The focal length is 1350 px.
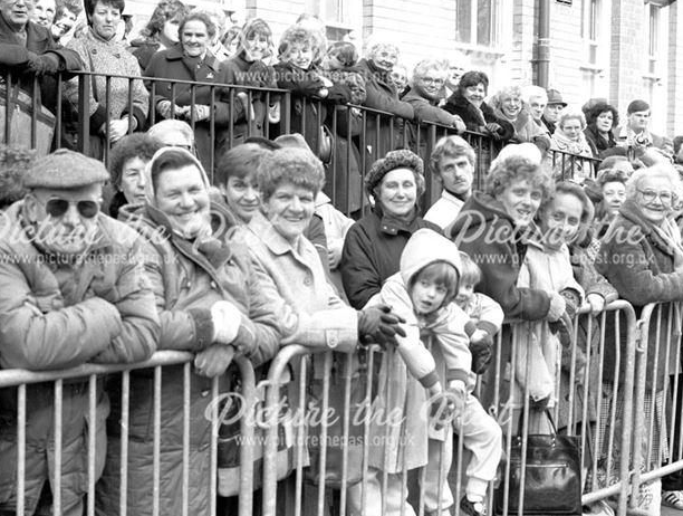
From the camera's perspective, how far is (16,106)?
6.86 meters

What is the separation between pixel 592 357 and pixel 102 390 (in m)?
3.28

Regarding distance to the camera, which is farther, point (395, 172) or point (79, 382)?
point (395, 172)

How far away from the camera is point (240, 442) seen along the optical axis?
490cm

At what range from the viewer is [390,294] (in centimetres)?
568

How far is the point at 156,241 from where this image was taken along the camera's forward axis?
4.87 m

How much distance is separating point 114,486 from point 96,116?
132 inches

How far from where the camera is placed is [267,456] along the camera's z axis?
16.3ft

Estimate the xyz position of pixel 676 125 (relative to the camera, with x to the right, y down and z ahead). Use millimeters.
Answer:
(5138, -2026, 20614)

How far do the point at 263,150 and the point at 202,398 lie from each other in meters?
1.37

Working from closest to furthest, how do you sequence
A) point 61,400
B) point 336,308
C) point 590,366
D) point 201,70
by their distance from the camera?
point 61,400 < point 336,308 < point 590,366 < point 201,70

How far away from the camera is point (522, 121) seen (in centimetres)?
1187

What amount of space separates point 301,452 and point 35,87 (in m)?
2.78

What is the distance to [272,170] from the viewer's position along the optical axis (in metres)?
5.43

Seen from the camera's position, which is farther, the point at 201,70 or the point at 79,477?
the point at 201,70

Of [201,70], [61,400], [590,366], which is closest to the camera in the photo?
[61,400]

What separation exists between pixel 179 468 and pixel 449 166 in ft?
10.8

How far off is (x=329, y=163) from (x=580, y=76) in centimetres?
995

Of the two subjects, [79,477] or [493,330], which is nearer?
[79,477]

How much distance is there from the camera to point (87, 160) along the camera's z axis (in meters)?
4.56

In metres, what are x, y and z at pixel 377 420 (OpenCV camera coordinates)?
(0.15, 0.67, 5.57)

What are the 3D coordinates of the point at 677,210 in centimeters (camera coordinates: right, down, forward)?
(193, -27, 773)

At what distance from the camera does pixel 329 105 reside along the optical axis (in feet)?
28.7
